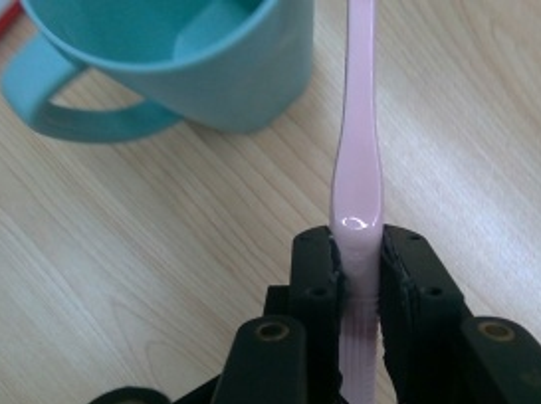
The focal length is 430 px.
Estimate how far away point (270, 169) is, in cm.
21.7
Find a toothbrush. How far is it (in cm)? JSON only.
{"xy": [357, 175], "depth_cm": 9.8}
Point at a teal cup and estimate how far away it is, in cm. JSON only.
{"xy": [213, 56], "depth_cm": 11.5}
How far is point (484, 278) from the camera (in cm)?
20.8
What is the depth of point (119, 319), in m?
0.223
